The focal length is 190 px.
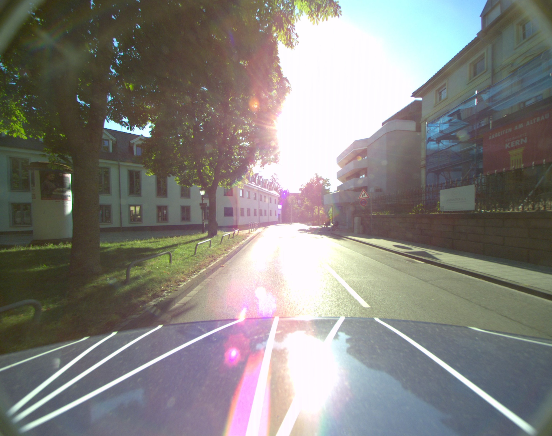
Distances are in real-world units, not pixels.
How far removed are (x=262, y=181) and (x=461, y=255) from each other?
35.8 meters

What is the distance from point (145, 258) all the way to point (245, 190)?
24364 mm

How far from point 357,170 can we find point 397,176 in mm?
8532

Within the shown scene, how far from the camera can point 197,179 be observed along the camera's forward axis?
53.3 ft

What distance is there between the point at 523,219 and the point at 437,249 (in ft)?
10.5

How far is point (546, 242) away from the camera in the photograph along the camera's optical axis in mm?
5251

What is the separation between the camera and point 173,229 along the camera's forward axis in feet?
74.7

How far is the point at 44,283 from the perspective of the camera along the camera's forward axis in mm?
4197

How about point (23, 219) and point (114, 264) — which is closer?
point (114, 264)

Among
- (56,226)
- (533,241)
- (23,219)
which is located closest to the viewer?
(533,241)

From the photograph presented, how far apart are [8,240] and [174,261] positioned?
1683 cm

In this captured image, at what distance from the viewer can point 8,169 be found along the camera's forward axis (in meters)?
15.4

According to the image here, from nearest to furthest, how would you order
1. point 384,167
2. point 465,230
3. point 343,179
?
point 465,230 → point 384,167 → point 343,179

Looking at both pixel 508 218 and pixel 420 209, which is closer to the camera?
pixel 508 218

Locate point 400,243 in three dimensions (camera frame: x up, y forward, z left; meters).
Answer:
(-1.27, 10.38, -6.59)

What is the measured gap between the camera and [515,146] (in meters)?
7.84

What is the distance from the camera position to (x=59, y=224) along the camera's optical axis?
996 cm

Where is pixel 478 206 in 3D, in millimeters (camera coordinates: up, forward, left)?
(554, 7691, -7996)

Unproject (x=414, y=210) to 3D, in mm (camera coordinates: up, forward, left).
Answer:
(501, 10449, -7421)

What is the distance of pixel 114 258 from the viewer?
669 centimetres

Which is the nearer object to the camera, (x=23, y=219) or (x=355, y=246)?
(x=355, y=246)

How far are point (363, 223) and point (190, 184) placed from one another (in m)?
14.8

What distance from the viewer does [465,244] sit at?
7.45 metres
